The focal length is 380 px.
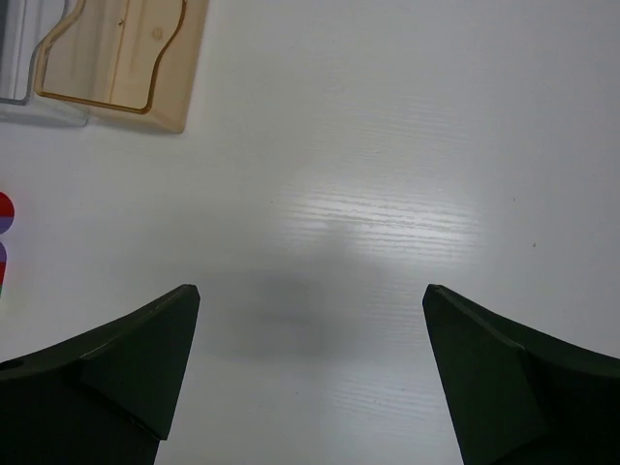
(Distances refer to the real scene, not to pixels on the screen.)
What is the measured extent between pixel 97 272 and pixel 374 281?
0.225 meters

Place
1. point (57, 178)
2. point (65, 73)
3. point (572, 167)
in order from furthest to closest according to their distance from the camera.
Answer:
point (57, 178) → point (572, 167) → point (65, 73)

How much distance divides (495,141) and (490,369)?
245 millimetres

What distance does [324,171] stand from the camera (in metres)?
0.300

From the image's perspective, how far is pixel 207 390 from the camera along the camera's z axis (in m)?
0.306

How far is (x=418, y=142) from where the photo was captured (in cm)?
29.6

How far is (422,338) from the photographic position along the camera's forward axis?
29.8 cm

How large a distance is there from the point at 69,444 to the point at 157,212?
25.7cm

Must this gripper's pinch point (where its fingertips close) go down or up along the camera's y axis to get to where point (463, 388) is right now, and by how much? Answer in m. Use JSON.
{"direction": "down", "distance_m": 0.023}

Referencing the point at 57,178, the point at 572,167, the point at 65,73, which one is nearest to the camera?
the point at 65,73

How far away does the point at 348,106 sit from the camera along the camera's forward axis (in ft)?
0.980

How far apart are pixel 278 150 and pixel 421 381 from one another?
0.214 meters

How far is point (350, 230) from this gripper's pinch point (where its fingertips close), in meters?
0.156

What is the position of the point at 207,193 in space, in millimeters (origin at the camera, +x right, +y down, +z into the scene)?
(-88, -35, 305)

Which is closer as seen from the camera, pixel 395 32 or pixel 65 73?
pixel 65 73

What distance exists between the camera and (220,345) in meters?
0.305

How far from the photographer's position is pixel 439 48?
0.295 meters

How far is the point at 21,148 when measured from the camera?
1.025 ft

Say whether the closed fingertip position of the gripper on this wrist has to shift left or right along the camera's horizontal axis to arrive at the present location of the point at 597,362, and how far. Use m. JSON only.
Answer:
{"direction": "right", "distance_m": 0.057}

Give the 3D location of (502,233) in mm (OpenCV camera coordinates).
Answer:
(144, -3, 294)

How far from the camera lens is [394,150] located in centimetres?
29.7

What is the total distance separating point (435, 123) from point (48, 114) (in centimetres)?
30.9

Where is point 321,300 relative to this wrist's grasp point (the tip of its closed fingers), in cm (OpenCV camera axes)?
(0.6, 2.9, 15.2)

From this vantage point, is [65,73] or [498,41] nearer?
[65,73]

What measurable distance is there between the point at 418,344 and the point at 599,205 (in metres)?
0.176

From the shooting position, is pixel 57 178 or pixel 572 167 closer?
pixel 572 167

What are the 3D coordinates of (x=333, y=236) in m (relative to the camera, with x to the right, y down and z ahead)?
(0.013, 0.000, 0.300)
